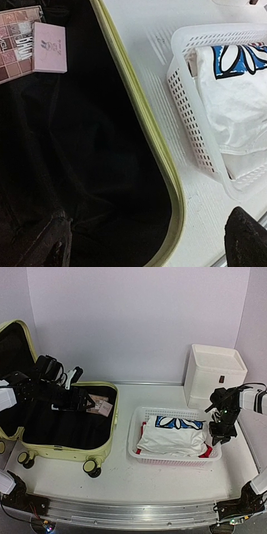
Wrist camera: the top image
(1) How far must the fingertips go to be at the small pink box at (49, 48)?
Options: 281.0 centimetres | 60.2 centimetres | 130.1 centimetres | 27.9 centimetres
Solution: 27.9 centimetres
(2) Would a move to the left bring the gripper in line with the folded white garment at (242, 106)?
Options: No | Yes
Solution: No
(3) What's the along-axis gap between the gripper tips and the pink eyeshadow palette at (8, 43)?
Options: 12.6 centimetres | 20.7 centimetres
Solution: 20.7 centimetres
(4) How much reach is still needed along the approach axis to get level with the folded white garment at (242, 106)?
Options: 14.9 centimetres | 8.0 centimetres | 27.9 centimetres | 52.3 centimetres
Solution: 27.9 centimetres
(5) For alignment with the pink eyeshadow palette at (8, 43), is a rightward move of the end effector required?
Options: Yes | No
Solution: No
